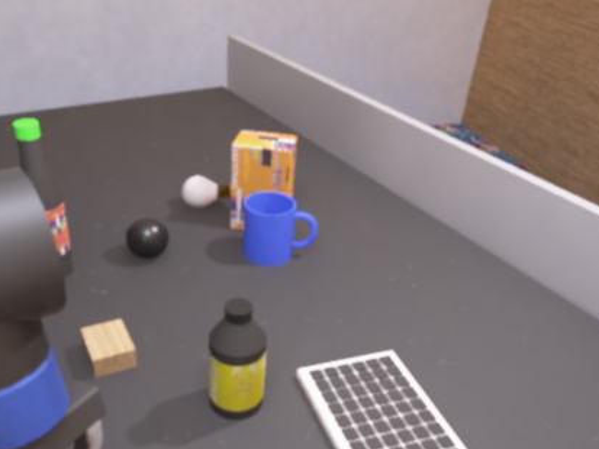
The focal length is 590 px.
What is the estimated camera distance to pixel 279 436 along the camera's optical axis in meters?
0.636

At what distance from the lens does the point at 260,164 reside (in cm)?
96.2

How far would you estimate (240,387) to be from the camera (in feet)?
2.052

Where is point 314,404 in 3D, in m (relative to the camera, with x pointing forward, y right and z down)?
(0.675, 0.017, 0.211)

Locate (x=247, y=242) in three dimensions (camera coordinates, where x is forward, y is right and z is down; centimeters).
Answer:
(93.0, -8.3, 3.0)

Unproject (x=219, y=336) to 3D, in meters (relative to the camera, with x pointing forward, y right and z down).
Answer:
(0.611, -0.084, 0.119)

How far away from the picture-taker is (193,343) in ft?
2.482

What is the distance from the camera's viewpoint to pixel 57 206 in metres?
0.810

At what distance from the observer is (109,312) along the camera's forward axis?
31.44 inches

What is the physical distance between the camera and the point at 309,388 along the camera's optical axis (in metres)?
0.687

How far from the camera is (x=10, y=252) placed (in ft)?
0.986

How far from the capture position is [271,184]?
38.45 inches
